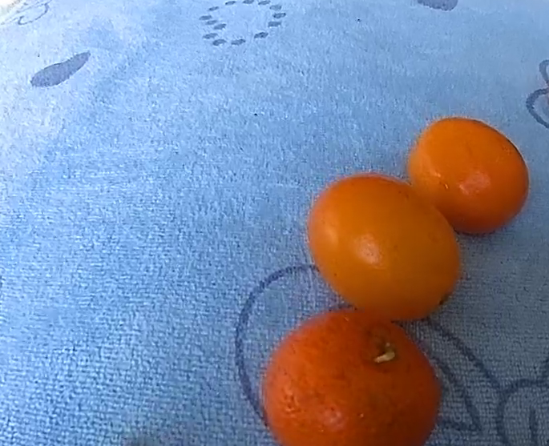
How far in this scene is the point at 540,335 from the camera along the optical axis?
0.13 meters

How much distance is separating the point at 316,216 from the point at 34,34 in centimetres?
27.5

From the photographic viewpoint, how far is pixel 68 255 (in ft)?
0.51

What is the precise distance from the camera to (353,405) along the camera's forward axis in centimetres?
8.9

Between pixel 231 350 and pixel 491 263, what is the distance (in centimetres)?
8.7

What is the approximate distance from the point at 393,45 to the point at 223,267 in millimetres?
166

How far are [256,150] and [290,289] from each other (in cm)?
6.5

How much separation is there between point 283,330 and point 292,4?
0.23 m

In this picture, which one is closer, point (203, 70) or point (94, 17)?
point (203, 70)

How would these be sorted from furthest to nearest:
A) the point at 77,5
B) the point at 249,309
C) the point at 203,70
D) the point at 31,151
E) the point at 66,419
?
1. the point at 77,5
2. the point at 203,70
3. the point at 31,151
4. the point at 249,309
5. the point at 66,419

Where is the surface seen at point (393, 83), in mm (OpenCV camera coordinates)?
(54, -67, 220)

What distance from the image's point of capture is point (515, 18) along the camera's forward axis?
0.29 metres

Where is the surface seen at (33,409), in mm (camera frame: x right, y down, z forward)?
(-69, 48, 119)

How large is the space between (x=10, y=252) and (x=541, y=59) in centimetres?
28.2

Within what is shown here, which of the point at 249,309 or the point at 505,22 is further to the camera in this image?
the point at 505,22

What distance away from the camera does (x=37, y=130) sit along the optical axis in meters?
0.21

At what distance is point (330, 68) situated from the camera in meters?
0.23

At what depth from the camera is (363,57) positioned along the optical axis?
23.7 centimetres

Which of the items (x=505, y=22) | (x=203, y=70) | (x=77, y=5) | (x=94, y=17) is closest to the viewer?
(x=203, y=70)

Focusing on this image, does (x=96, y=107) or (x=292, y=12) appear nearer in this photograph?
(x=96, y=107)

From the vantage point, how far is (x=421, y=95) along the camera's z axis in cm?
21.4

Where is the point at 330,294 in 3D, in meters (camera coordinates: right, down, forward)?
(0.016, 0.020, 0.140)

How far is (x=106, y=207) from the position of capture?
0.17 m
